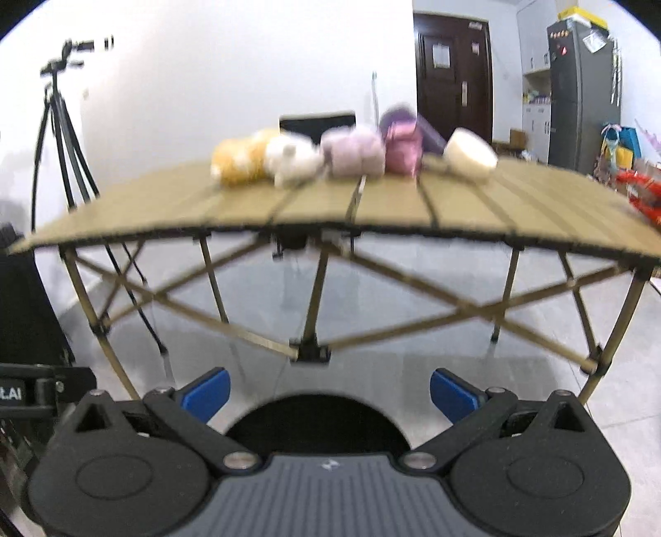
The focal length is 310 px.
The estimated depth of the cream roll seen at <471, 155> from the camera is 293mm.
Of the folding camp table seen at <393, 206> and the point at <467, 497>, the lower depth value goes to the point at <467, 497>.
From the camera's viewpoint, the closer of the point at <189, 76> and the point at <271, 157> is the point at <271, 157>.
